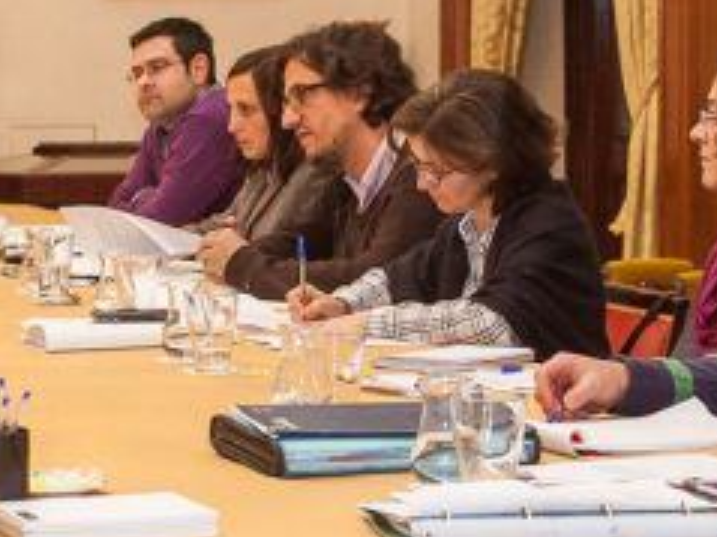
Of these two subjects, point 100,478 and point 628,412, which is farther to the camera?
point 628,412

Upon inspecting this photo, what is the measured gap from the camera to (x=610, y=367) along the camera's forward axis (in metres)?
3.93

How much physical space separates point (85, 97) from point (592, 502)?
8.51 meters

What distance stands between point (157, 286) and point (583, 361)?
1.85m

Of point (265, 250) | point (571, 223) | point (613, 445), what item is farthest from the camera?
point (265, 250)

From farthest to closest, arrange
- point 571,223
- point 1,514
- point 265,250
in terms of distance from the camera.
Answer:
point 265,250 → point 571,223 → point 1,514

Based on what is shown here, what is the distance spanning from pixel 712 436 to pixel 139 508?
3.31 ft

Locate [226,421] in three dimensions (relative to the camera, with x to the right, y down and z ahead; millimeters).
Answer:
(-174, 202, 3571)

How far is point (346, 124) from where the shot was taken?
6661mm

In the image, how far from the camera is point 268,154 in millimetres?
7510

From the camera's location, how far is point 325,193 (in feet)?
22.7

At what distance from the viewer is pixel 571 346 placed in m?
5.10

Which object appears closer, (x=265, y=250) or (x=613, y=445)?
(x=613, y=445)

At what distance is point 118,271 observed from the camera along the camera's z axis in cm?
537

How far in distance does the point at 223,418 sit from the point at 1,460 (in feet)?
1.86

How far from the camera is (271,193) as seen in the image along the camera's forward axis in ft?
24.1

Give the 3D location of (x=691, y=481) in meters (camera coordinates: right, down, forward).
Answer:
(0.39, 0.25, 3.21)

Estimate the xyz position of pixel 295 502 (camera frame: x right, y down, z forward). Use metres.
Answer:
(-0.08, 0.28, 3.24)

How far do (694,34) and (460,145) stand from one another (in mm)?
3658

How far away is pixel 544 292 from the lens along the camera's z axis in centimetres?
507

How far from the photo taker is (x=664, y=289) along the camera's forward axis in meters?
7.14

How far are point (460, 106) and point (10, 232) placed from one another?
6.85 ft
